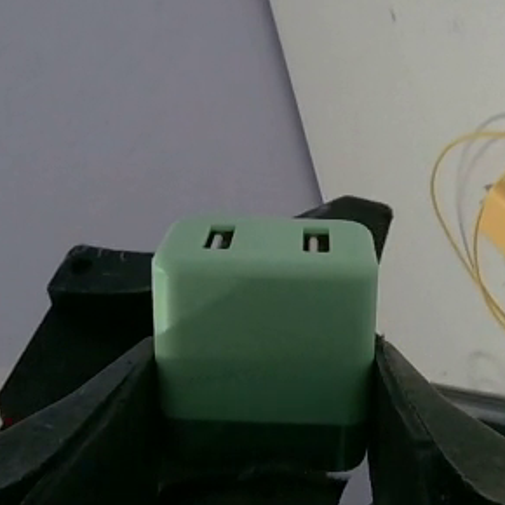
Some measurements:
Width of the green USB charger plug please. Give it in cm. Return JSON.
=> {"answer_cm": 3.9}
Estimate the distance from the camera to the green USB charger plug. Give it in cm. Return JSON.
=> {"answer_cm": 12.0}
